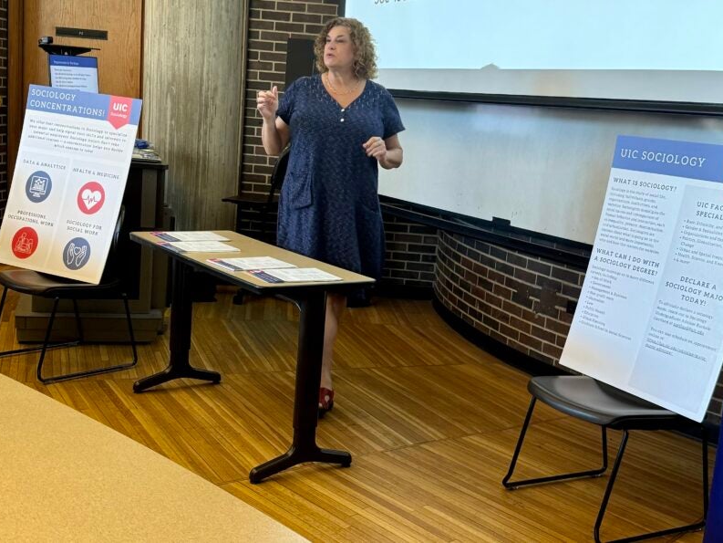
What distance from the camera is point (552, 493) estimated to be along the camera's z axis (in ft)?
10.5

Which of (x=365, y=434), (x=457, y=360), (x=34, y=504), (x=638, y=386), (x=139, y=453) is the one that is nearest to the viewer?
(x=34, y=504)

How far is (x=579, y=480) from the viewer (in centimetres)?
334

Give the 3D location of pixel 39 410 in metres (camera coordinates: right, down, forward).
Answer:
(-0.63, 0.27, 1.69)

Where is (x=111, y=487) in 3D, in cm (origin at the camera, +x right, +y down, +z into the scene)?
(-40, 35, 140)

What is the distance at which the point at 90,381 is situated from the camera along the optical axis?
395 cm

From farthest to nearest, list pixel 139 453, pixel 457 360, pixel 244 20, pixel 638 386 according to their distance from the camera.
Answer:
pixel 244 20 > pixel 457 360 > pixel 638 386 > pixel 139 453

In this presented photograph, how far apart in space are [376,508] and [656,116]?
1951 mm

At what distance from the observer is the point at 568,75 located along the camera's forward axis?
156 inches

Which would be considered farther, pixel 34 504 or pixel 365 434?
pixel 365 434

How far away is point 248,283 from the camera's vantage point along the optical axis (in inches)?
114

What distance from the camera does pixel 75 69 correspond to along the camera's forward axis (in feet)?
15.3

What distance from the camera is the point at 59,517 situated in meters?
1.28

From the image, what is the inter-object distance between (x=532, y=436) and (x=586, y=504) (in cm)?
64

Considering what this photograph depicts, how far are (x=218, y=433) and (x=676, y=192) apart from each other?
1.92 meters

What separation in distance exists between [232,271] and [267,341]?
1874 millimetres

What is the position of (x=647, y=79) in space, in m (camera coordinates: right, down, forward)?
(1.17, -0.79, 3.59)

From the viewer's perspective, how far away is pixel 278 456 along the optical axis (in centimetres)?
320

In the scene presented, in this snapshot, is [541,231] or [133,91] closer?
[541,231]

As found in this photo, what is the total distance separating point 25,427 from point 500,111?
3.28 metres

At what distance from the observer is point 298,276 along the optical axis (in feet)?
9.93

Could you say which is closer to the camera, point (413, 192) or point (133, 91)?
point (413, 192)

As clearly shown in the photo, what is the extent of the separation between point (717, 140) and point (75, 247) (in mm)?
2794
